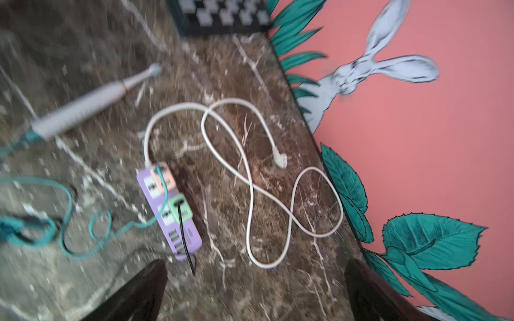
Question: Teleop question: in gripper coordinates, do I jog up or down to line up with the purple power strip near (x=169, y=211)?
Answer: down

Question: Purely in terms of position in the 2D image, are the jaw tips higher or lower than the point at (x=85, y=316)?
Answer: higher

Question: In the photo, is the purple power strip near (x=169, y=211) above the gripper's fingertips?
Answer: yes

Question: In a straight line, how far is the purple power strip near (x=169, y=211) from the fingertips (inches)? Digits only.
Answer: 10.2

